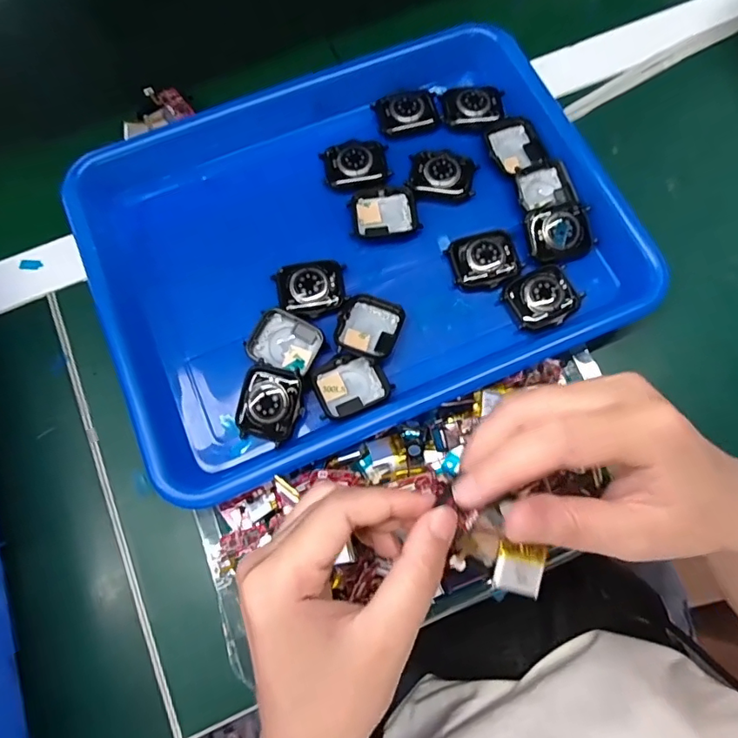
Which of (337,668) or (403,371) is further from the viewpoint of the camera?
(403,371)

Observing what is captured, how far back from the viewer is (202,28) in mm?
947

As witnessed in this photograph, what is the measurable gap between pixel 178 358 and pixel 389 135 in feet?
0.699

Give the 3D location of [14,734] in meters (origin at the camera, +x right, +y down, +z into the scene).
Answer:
(-0.187, 0.193, 0.268)

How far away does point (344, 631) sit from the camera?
0.622 feet

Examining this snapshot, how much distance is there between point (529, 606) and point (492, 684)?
0.194ft

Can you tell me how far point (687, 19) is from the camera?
1.298ft

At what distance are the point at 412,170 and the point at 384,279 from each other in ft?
0.268

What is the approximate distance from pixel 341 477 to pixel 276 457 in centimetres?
4.2

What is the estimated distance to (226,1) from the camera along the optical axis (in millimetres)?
944

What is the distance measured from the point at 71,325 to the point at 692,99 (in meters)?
0.501

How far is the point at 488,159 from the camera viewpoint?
13.81 inches

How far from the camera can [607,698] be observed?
0.277m

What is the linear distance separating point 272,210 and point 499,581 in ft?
0.983

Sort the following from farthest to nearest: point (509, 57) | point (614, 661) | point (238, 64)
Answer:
point (238, 64)
point (509, 57)
point (614, 661)

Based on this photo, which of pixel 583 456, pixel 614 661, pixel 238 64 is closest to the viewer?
pixel 583 456

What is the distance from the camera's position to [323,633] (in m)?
0.187

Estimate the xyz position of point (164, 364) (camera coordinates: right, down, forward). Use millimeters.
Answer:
(-127, -3, 317)

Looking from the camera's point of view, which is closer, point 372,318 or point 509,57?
point 372,318

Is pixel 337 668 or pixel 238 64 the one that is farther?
pixel 238 64

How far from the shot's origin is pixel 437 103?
14.46 inches

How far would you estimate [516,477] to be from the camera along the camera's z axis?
184 mm

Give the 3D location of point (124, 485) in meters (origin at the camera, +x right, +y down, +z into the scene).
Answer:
(-0.157, 0.075, 0.326)
